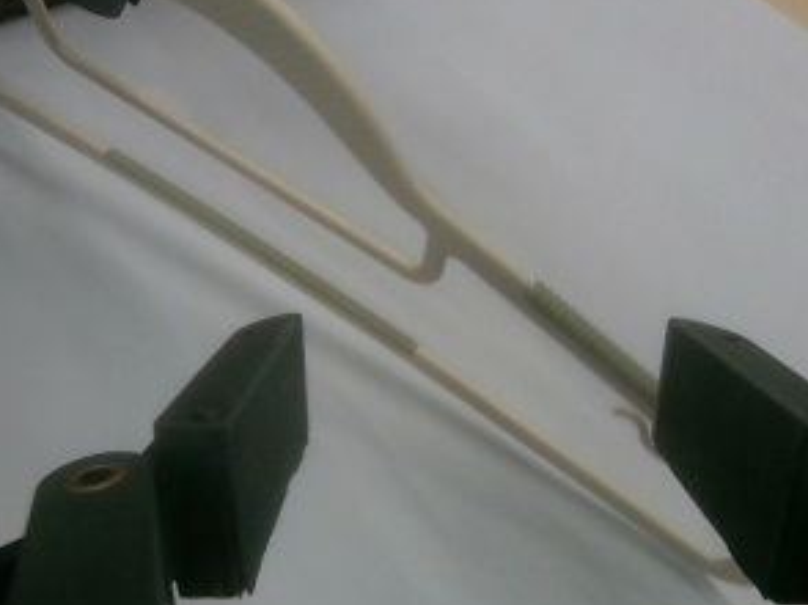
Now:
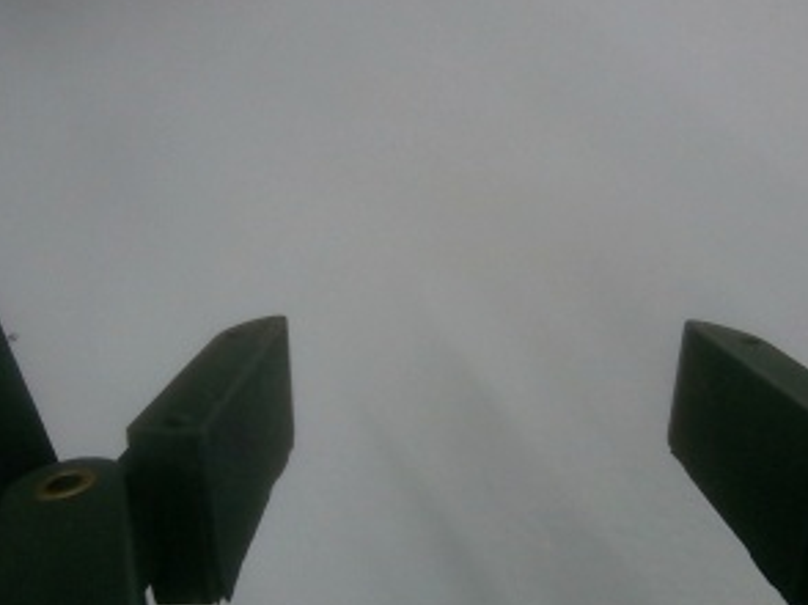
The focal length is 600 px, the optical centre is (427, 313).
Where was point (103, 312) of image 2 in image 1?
[27, 375]
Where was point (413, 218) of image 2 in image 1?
[327, 281]
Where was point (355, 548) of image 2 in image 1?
[258, 599]
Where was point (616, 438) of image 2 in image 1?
[504, 490]
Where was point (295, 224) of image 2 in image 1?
[216, 287]
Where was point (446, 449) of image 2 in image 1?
[347, 503]
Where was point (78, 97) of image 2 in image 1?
[10, 161]
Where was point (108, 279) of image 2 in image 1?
[34, 343]
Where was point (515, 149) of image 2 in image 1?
[426, 213]
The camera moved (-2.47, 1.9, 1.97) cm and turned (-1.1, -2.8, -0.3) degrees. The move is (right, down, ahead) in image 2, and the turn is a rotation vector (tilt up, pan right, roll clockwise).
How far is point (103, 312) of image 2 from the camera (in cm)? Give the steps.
Same point in image 1: (27, 375)
Lens distortion: small
Without the rotation = (27, 375) rotated by (1.1, 2.8, 0.3) degrees = (68, 360)
Parallax in y = 360 - 312 = 48 px
Pixels from centre = 360 - 313 = 47 px
Depth = (focal length · move down - pixels from centre · move ahead) / parallax = (600 · 1.9 - 47 · 1.97) / 48 = (1140 - 92.59) / 48 = 1047.41 / 48 = 21.8 cm
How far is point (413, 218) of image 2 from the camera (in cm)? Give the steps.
Same point in image 1: (327, 281)
Lens distortion: small
Without the rotation = (327, 281) rotated by (1.1, 2.8, 0.3) degrees = (357, 269)
Parallax in x = 357 - 413 = -56 px
Pixels from centre = 357 - 427 = -70 px
Depth = (focal length · move right - pixels from centre · move ahead) / parallax = (600 · (-2.47) - (-70) · 1.97) / (-56) = (-1482 - (-137.9)) / (-56) = -1344.1 / (-56) = 24.0 cm
